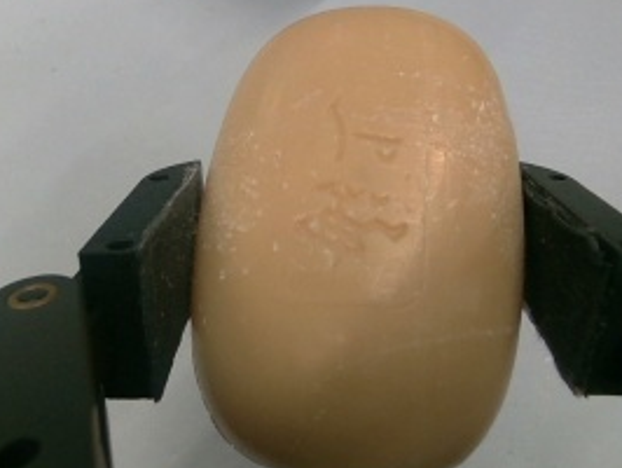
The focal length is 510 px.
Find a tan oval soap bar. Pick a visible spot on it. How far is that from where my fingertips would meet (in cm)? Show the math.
Where the fingertips would meet: pixel (343, 188), depth ≈ 10.8 cm
Tan oval soap bar: pixel (361, 246), depth ≈ 7.5 cm
Ahead = object depth - fingertip depth = 7.5 - 10.8 = -3.3 cm
Right of the fingertips ≈ 0.1 cm
Down from the fingertips ≈ 1.0 cm
Straight-line distance = sqrt(ahead^2 + right^2 + down^2) = sqrt((-3.3)^2 + 0.1^2 + 1.0^2) = 3.4 cm
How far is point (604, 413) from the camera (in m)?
0.174
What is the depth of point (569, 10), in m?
0.215
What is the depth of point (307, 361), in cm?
7.2
